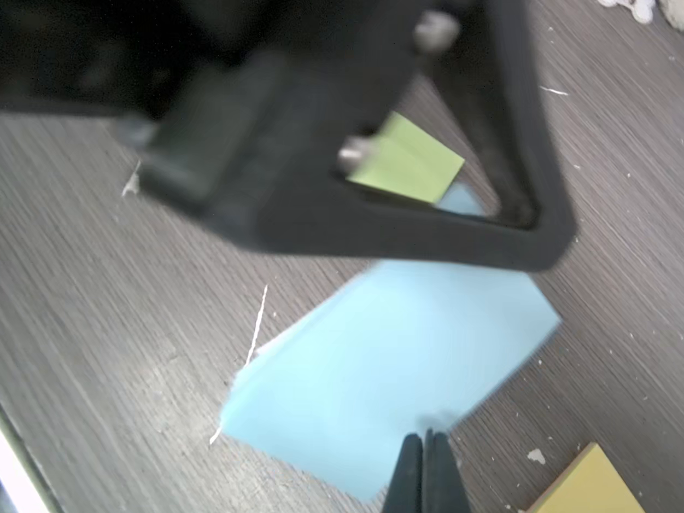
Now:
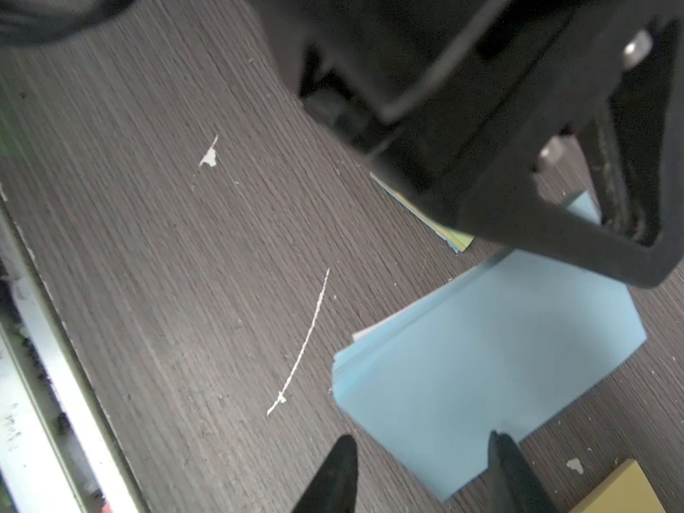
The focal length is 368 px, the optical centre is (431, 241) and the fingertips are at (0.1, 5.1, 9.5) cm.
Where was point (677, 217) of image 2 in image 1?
[558, 196]
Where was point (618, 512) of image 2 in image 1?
[581, 498]
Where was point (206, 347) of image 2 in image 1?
[141, 381]
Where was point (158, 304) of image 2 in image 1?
[87, 343]
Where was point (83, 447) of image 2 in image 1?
[13, 501]
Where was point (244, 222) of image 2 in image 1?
[173, 248]
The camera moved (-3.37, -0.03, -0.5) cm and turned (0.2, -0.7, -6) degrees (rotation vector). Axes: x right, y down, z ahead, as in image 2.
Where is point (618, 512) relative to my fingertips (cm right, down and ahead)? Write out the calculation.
Same point in image 1: (581, 498)
Lens distortion: small
With the camera's turn undone = (581, 498) rotated by (-0.2, 0.7, 6) degrees = (559, 516)
Parallax in x = 559 - 618 = -59 px
Pixels from centre = 559 - 431 = 128 px
Depth = (focal length · move right - pixels from centre · move ahead) / parallax = (368 · (-3.37) - 128 · (-0.5)) / (-59) = (-1240.16 - (-64)) / (-59) = -1176.16 / (-59) = 19.9 cm
Right of the camera ≈ 10.1 cm
Down from the camera ≈ 13.7 cm
From the fingertips = (right, down, depth) - fingertips = (10.1, 13.7, 19.9) - (0.1, 5.1, 9.5) = (10.0, 8.6, 10.4) cm
Is that point where the fingertips would close? no
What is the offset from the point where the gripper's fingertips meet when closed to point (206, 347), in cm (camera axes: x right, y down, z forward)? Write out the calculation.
Same point in image 1: (141, 381)
Lens distortion: small
With the camera's turn undone = (141, 381) rotated by (-0.2, 0.7, 6) degrees = (135, 351)
Parallax in x = 135 - 206 = -71 px
Pixels from centre = 135 - 431 = -296 px
Depth = (focal length · move right - pixels from centre · move ahead) / parallax = (368 · (-3.37) - (-296) · (-0.5)) / (-71) = (-1240.16 - 148) / (-71) = -1388.16 / (-71) = 19.6 cm
Right of the camera ≈ -11.9 cm
Down from the camera ≈ 5.3 cm
From the fingertips = (right, down, depth) - fingertips = (-11.9, 5.3, 19.6) - (0.1, 5.1, 9.5) = (-12.0, 0.2, 10.1) cm
Is that point where the fingertips would close? no
